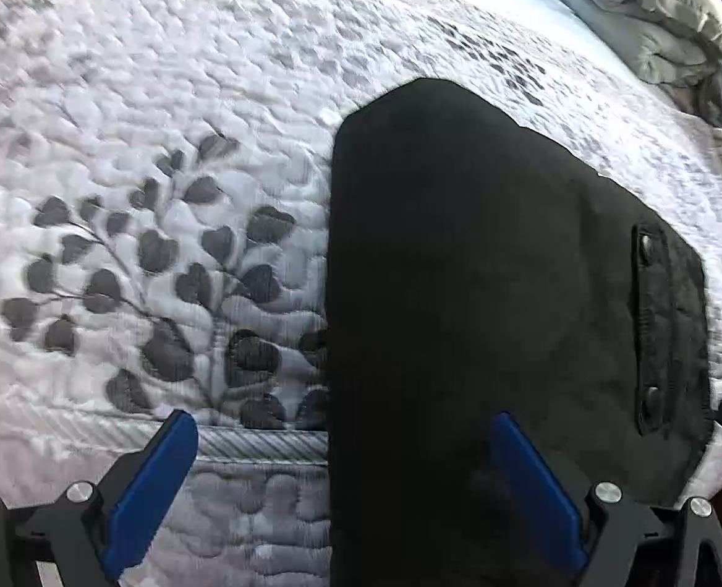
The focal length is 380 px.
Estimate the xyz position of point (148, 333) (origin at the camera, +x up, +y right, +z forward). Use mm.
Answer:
(-18, -98, 156)

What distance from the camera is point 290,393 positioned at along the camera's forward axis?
17.4cm

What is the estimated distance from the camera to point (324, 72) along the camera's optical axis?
0.263m

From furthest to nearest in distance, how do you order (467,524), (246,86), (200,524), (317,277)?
1. (246,86)
2. (317,277)
3. (200,524)
4. (467,524)

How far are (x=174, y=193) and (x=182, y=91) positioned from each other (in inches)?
3.58

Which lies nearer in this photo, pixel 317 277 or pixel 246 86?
pixel 317 277

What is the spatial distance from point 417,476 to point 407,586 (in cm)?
4.7

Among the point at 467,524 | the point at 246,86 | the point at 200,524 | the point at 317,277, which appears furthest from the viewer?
the point at 246,86

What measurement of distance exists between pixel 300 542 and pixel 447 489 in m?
0.082

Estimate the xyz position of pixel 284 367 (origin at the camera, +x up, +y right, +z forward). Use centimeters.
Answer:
(-3.5, -3.6, 17.6)

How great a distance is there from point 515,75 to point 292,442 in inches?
18.31

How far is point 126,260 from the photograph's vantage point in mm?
161

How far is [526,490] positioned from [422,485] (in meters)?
0.047

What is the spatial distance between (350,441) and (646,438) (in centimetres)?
17.0

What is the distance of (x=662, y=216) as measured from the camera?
391mm

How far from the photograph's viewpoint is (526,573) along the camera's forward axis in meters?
0.110

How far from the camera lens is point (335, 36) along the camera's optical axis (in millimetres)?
294

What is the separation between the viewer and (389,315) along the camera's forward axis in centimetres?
14.5

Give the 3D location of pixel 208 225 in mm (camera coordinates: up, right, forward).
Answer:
(36, -78, 183)

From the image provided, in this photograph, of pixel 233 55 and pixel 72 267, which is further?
pixel 233 55

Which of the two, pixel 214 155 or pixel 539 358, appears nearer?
pixel 539 358

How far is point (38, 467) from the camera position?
116mm

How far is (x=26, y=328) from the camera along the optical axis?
13.2 centimetres
